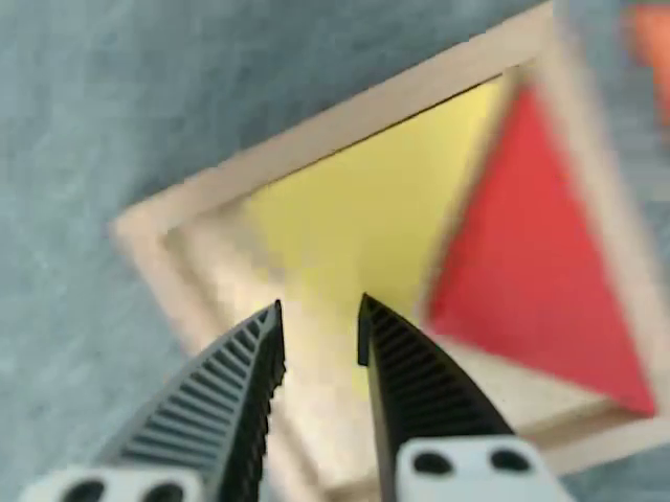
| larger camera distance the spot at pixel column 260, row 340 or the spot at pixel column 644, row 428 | the spot at pixel column 644, row 428 |
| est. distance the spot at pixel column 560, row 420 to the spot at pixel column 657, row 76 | 9 centimeters |
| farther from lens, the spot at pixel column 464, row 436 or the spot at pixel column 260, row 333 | the spot at pixel column 260, row 333 |
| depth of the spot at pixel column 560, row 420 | 14 centimeters |
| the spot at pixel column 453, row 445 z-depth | 7 centimeters |
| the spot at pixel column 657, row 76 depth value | 10 centimeters |
